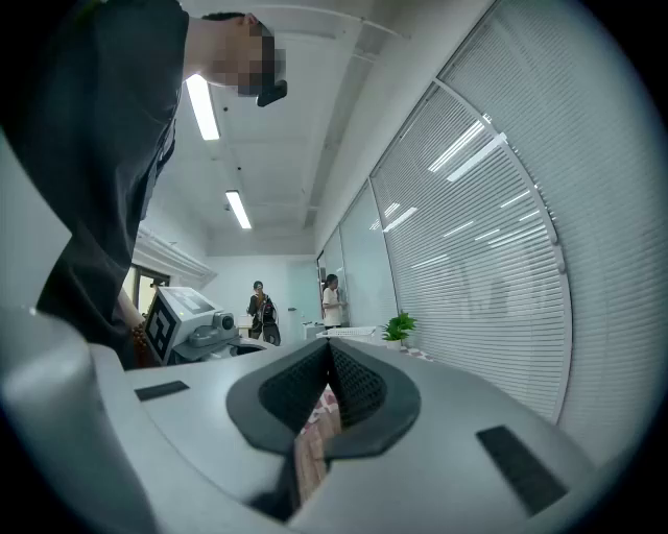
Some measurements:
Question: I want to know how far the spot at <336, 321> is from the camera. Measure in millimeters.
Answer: 2467 millimeters

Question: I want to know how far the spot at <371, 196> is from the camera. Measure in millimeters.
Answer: 1564 millimeters

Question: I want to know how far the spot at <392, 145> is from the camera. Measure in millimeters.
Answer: 1129 millimeters

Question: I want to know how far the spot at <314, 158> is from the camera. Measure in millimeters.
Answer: 2195 millimeters

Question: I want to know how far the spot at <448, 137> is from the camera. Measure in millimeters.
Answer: 651 millimeters

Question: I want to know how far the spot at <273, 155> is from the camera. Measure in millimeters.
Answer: 2146 millimeters

